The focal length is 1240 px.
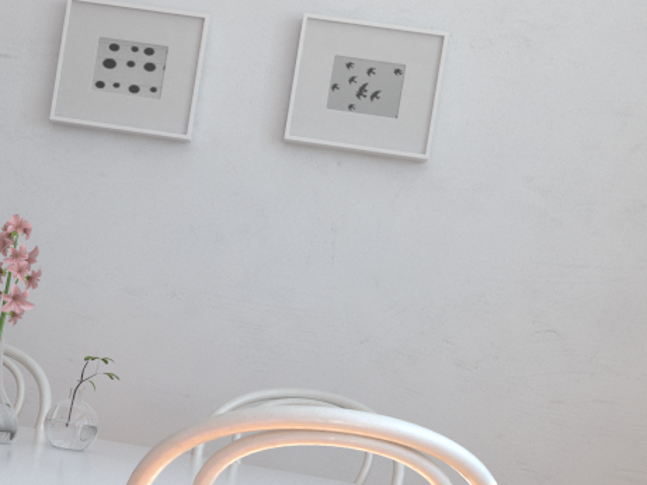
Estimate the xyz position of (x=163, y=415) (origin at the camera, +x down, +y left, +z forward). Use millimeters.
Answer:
(379, 350, 2695)

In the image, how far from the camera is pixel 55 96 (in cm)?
271

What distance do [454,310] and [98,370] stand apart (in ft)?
2.58

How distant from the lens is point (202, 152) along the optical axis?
2757 mm

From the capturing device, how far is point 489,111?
9.15ft

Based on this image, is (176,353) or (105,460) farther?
(176,353)

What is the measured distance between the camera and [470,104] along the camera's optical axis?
2.79 meters

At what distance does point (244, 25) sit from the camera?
9.15ft

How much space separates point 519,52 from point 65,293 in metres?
1.12

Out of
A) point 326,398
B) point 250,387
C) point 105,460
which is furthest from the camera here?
point 250,387

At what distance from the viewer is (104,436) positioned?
268 centimetres

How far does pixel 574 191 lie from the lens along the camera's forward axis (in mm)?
2777

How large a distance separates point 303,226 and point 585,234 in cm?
60

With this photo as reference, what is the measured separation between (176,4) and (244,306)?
0.68 meters

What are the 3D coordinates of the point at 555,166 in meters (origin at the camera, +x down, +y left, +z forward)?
(-0.16, -0.49, 2.78)

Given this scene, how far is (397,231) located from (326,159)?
223 millimetres

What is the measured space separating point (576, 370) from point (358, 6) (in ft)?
3.01

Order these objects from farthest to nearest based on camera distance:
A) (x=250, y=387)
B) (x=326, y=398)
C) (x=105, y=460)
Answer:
1. (x=250, y=387)
2. (x=326, y=398)
3. (x=105, y=460)

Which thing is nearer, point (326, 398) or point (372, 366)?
point (326, 398)

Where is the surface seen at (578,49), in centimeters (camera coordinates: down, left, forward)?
(-41, -54, 281)

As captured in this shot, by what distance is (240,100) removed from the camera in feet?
9.09

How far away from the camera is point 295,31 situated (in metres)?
2.79
